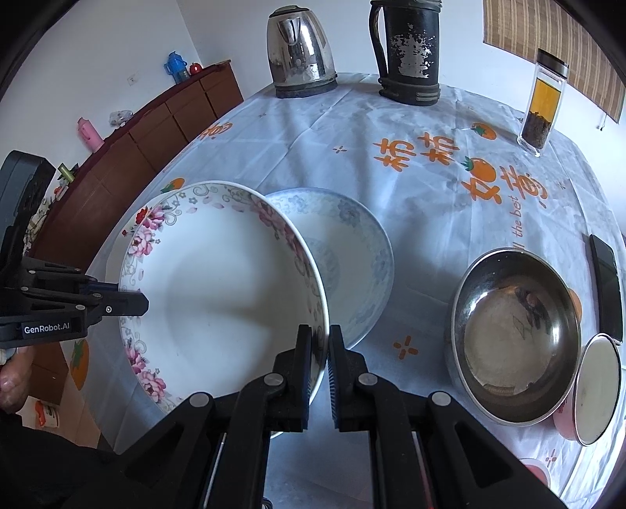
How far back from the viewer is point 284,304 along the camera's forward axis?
5.72 inches

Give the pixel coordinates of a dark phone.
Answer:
(607,286)

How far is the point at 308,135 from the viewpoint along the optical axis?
1.134ft

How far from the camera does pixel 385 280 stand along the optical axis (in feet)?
0.581

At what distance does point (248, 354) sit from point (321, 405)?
71mm

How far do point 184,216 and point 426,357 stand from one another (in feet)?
0.699

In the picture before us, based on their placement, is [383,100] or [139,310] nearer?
[139,310]

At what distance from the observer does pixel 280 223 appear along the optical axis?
0.431 ft

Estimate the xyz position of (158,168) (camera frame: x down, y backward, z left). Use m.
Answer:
(-0.825, -1.531, 1.284)

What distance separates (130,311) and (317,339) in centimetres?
14.5

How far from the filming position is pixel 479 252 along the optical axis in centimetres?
20.2

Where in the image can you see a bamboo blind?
(548, 47)

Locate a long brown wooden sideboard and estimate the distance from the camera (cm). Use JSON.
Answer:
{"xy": [157, 137], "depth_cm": 138.1}

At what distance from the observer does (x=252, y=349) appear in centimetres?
14.7

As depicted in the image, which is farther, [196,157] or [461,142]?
[196,157]

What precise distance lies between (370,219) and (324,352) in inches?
5.22

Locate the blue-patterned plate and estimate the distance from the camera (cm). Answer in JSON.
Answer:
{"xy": [348, 259], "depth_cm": 21.5}

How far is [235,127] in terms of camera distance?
42.3 cm

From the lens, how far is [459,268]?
0.649 ft

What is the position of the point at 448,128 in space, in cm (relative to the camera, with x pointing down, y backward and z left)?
(-24.4, -31.6, -22.9)

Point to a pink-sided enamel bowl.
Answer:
(599, 388)

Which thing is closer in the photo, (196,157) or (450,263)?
(450,263)
